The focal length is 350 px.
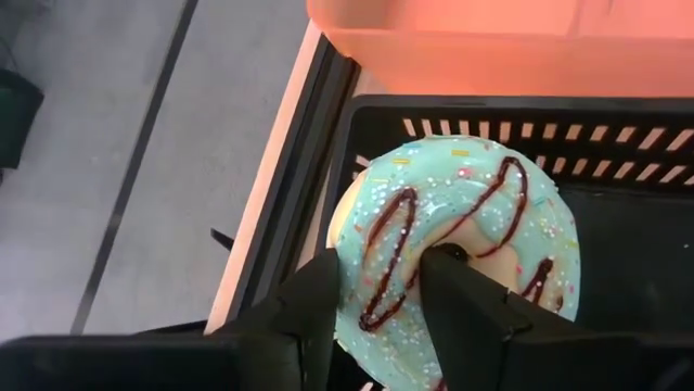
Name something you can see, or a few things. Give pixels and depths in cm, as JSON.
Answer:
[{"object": "black slotted basket", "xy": [607, 125], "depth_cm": 10.6}]

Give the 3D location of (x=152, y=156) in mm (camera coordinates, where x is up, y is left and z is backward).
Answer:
(184, 863, -1531)

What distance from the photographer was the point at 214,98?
1.441 metres

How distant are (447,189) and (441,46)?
57 mm

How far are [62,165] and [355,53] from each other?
2.197 metres

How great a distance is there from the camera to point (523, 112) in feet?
0.364

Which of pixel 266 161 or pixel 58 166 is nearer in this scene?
pixel 266 161

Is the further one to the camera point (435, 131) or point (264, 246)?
point (264, 246)

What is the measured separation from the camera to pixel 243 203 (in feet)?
4.254

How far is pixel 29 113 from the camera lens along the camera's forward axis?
1934mm

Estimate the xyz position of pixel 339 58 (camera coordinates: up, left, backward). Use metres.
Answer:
(0.072, 0.005, -0.179)

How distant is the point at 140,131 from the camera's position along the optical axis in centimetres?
158.4

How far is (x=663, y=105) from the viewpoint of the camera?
96mm

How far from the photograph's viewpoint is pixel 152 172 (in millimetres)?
1516

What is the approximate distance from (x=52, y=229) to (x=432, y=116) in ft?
7.204

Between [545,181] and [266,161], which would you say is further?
[266,161]

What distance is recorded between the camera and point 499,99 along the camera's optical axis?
0.114 meters

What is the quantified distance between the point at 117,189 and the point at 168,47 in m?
0.691
